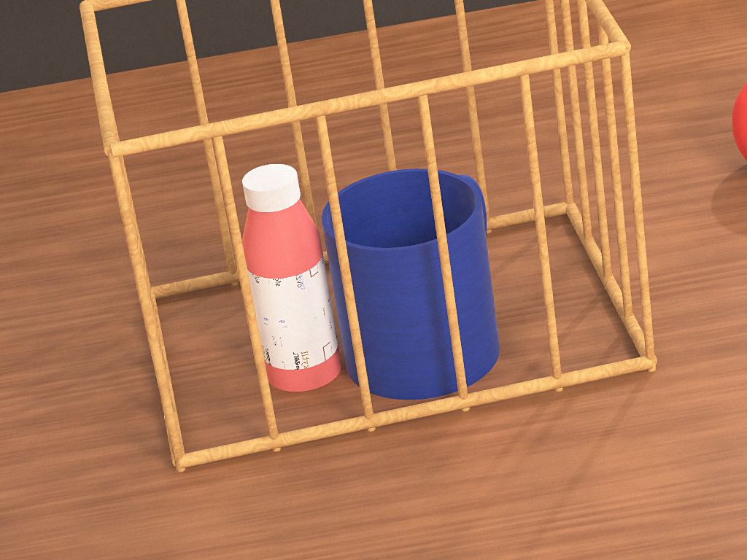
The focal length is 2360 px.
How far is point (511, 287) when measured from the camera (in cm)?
139.3

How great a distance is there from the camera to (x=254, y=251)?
4.226 ft

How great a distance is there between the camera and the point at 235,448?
1277mm

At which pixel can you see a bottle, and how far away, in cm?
(288,282), 129.2 cm

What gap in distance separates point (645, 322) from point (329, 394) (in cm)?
18.2

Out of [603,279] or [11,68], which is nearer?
[603,279]

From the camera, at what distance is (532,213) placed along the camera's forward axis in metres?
1.448

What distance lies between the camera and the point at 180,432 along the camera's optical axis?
51.17 inches

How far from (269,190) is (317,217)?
0.741 ft

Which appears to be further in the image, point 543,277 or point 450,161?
point 450,161

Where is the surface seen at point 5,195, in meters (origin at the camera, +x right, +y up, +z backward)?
(-0.245, 0.056, -1.575)

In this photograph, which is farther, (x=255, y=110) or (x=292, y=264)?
(x=255, y=110)

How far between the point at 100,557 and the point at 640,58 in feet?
1.947

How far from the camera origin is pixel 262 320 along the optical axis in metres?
1.313

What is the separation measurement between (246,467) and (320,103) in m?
0.214

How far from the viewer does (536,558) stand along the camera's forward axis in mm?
1175

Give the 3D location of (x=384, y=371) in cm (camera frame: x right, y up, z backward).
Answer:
(0.6, -5.1, -130.3)

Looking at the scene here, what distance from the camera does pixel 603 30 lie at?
1241mm
